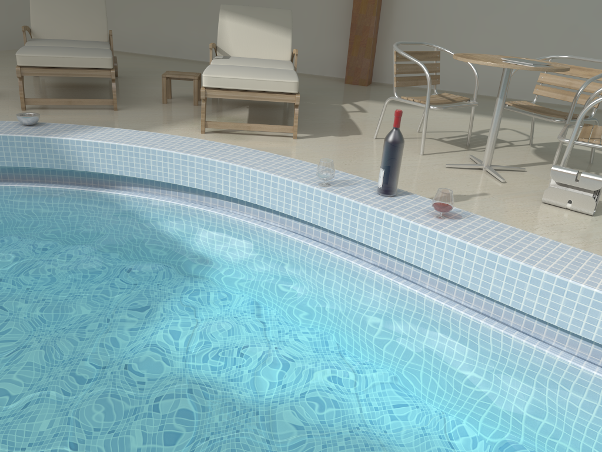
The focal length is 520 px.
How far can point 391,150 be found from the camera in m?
2.59

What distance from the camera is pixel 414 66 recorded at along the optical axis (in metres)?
4.00

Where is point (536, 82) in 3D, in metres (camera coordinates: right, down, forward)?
(2.86, -1.74, 6.34)

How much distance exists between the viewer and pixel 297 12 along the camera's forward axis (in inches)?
272

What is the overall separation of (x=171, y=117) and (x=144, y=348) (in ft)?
9.01

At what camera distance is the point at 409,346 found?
2.09 metres

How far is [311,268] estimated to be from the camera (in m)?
2.63

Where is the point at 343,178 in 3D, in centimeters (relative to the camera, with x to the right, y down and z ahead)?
(23, -26, 291)

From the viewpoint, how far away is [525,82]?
6370 millimetres

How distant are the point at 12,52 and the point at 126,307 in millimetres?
6429

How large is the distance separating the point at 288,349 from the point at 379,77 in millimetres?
5556

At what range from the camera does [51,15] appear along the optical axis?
16.9 feet

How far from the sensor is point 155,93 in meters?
5.17

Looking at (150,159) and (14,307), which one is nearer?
(14,307)

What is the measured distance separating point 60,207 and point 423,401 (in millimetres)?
2363

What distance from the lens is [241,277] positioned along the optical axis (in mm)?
2492

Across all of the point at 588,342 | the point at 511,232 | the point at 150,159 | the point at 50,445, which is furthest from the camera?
the point at 150,159

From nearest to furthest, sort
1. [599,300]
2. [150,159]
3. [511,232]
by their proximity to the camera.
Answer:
[599,300]
[511,232]
[150,159]

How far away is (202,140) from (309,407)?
2.15 meters

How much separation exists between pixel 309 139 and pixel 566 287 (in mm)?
2375

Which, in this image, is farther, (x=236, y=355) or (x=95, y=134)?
(x=95, y=134)

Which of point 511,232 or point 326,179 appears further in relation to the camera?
point 326,179

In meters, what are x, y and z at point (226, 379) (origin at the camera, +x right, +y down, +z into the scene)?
(-0.26, 0.54, 1.83)
